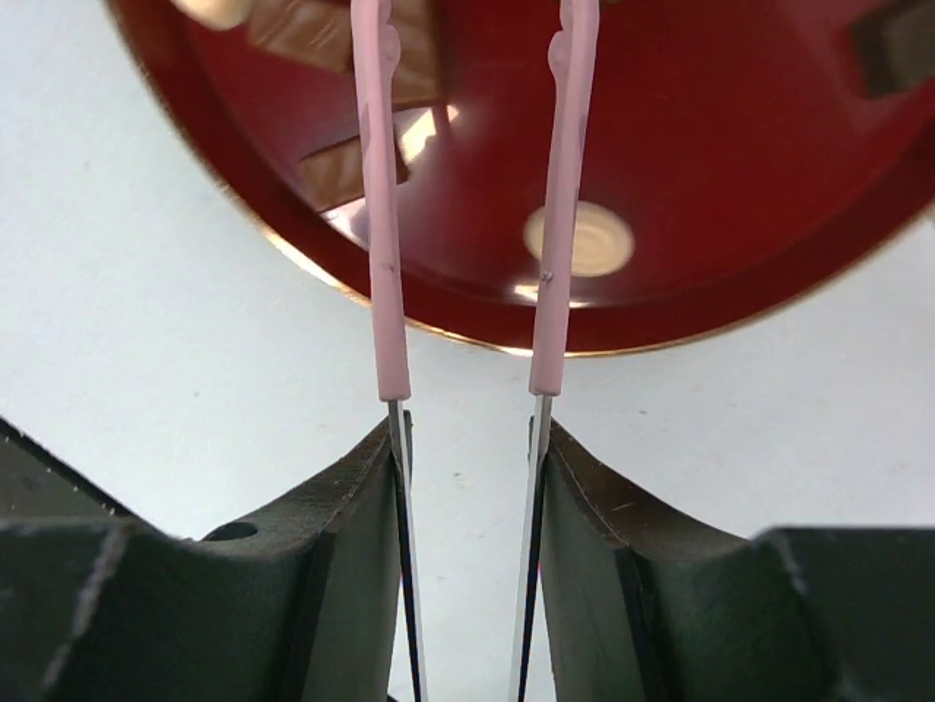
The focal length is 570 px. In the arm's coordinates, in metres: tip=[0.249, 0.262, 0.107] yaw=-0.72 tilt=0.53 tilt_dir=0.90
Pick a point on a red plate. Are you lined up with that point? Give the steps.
Red plate: pixel (745, 154)
Where the gripper would land: (476, 338)
Gap right in the picture ~ 0.097 m
Gap up in the picture ~ 0.062 m
Picture right, in the arm's axes = (cos(yaw), sin(yaw)) = (cos(-0.72), sin(-0.72)) = (0.752, -0.659)
Picture up, in the arm's axes = (-sin(yaw), cos(yaw)) = (0.659, 0.752)
Move = gap right * picture right + gap up * picture up = 0.097 * (0.752, -0.659) + 0.062 * (0.659, 0.752) = (0.114, -0.017) m
Goal = tip + move = (0.249, 0.262) + (0.114, -0.017) = (0.363, 0.245) m
Distance to move = sqrt(0.114**2 + (-0.017)**2) = 0.115 m
Lined up (within 0.02 m)? 0.115 >= 0.02, so no
